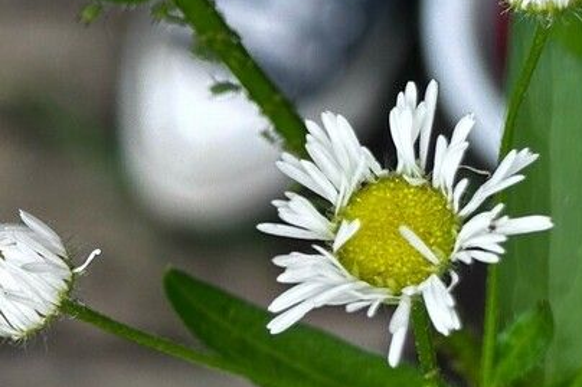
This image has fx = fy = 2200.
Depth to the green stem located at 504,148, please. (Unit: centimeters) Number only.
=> 15.4
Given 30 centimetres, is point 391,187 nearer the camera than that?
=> yes
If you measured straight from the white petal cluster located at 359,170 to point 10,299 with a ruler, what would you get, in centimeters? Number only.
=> 2.7
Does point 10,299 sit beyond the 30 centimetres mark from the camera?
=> no
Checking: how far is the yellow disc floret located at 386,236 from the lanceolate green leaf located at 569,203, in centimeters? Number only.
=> 2.5
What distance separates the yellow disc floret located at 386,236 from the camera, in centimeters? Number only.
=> 15.9
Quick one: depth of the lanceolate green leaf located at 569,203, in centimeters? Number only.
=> 17.9
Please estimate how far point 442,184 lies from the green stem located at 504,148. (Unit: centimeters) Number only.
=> 0.9
